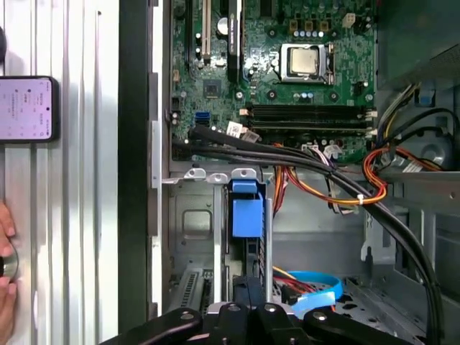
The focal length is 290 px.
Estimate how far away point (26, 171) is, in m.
0.350
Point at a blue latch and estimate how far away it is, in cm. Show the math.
Pixel: (248, 210)
Endpoints: (247, 180), (247, 237)
Apparent size = 237 − 180 = 57 px
Real size ≈ 4.0 cm
Distance = focal length × real size / apparent size = 290 × 4.0 / 57 = 20.4 cm
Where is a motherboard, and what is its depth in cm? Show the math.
Pixel: (267, 71)
Endpoints: (172, 78), (373, 81)
Apparent size = √((373 − 172)² + (81 − 78)²) = 201 px
Real size ≈ 24.2 cm
Distance = focal length × real size / apparent size = 290 × 24.2 / 201 = 34.9 cm
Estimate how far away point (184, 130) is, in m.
0.337
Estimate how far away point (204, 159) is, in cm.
34.4
